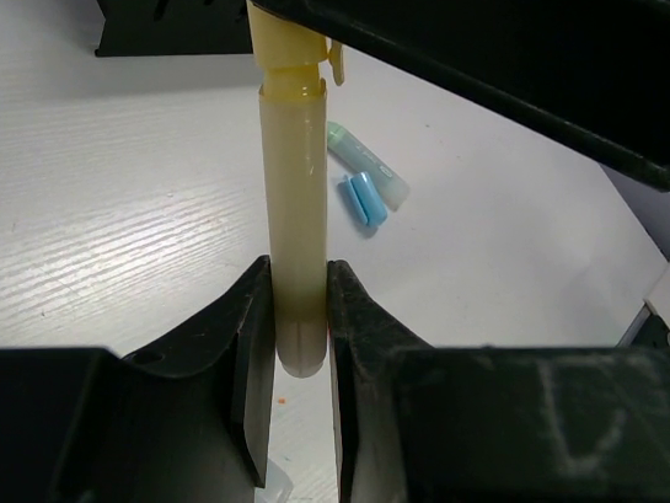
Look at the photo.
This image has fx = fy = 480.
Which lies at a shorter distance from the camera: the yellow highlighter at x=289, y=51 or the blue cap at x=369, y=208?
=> yellow highlighter
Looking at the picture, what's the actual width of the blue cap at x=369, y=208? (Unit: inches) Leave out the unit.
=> 0.9
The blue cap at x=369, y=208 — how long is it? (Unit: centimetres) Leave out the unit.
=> 4.0
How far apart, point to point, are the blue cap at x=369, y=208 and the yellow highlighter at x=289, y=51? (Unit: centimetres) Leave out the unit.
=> 27.0
